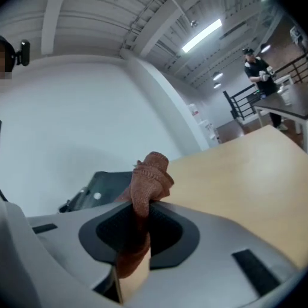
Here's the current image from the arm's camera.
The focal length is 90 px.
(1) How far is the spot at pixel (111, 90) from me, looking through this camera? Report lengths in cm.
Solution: 90.7 centimetres
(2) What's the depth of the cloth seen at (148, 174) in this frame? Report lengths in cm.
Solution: 10.5 centimetres
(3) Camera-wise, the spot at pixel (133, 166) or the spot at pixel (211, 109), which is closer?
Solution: the spot at pixel (133, 166)
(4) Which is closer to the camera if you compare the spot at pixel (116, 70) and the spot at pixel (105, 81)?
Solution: the spot at pixel (105, 81)
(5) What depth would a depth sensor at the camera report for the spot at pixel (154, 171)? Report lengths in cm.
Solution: 10.9 centimetres
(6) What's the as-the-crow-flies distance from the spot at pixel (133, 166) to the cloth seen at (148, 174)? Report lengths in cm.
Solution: 70.3 centimetres
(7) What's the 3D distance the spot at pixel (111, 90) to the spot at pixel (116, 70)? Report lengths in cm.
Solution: 61.8 centimetres
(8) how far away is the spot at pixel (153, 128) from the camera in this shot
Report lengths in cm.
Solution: 113.7 centimetres
